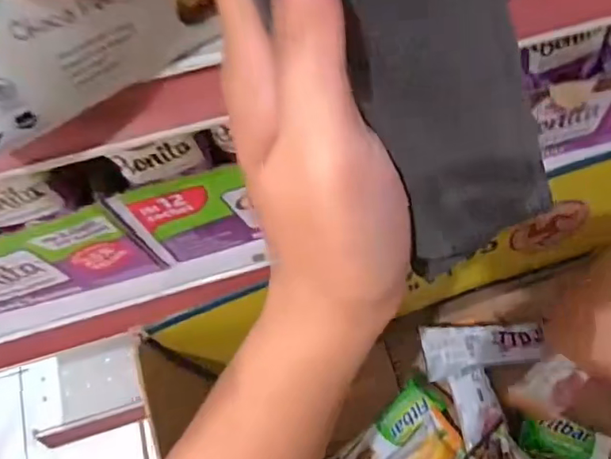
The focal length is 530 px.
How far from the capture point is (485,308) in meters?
0.477

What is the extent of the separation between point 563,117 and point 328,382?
1.046ft

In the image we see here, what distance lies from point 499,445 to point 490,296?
144 millimetres

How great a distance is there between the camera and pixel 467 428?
0.423 metres

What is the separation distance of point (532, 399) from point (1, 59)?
347mm

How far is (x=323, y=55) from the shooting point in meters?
0.140

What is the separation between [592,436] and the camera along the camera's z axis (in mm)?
380

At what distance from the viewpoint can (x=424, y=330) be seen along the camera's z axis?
441 mm

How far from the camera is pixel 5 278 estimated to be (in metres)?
0.411

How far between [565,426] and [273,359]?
32.9 centimetres

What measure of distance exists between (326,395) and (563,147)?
35.0 centimetres

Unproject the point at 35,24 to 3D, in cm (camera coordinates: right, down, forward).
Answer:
(-8.8, -6.8, 21.5)

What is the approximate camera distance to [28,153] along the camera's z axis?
0.280 metres

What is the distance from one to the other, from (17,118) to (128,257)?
0.193 meters

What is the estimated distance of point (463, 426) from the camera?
425 mm

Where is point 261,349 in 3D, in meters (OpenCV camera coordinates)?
(-0.013, 0.042, 0.186)

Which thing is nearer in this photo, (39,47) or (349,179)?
(349,179)

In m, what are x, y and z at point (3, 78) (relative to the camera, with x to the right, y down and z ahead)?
(-0.104, -0.052, 0.226)

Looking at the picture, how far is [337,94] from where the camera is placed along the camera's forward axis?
14.2 cm
